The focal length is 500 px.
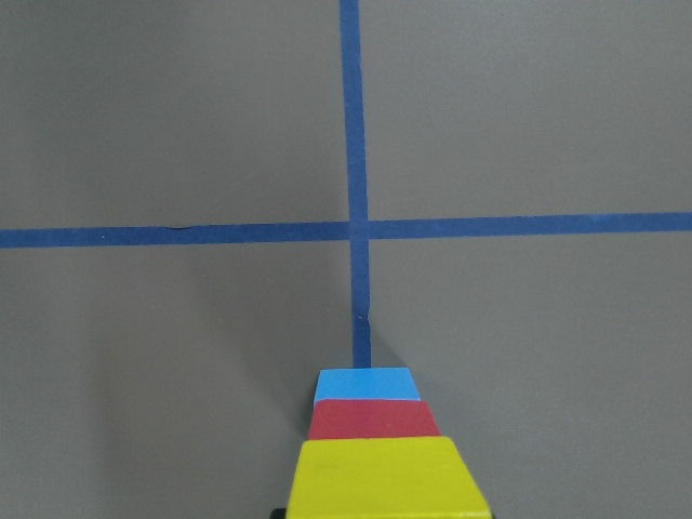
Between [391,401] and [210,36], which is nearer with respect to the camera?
[391,401]

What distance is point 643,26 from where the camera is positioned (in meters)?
0.255

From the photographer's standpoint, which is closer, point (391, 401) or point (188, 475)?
point (391, 401)

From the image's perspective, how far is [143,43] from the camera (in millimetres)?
261

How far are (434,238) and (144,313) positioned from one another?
16.2 centimetres

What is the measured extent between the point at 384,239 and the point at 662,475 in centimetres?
20.2

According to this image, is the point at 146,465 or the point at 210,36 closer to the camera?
the point at 210,36

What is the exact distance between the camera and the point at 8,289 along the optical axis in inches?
10.77

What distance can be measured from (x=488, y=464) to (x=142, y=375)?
19.7cm

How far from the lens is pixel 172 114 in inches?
10.39

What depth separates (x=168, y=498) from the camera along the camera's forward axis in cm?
28.2

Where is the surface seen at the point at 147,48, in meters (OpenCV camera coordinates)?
(-0.103, -0.111, 0.261)

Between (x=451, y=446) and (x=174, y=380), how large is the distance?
173 millimetres

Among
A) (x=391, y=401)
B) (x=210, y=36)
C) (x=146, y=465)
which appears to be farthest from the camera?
(x=146, y=465)

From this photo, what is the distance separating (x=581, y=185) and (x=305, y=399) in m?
0.186

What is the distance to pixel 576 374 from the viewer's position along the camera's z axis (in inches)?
10.70

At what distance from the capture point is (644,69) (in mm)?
257

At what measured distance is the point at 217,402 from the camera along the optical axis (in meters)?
0.277

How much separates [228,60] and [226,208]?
77 mm

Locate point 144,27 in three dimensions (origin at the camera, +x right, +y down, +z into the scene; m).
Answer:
(-0.105, -0.122, 0.260)

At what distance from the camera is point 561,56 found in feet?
0.845

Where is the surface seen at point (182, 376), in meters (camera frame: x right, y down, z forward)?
(-0.090, 0.063, 0.276)

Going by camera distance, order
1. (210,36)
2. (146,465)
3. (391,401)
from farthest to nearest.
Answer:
(146,465) → (210,36) → (391,401)
